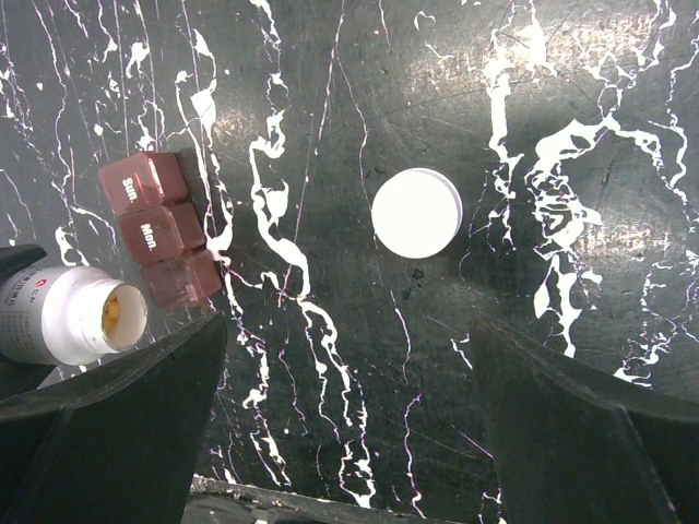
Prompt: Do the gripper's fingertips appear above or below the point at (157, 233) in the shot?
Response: below

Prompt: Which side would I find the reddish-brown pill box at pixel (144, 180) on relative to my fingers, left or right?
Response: left

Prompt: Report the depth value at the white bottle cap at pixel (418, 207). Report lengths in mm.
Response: roughly 187 mm

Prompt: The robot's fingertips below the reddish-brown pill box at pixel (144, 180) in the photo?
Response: yes

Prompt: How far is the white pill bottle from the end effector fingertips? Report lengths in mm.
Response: roughly 139 mm

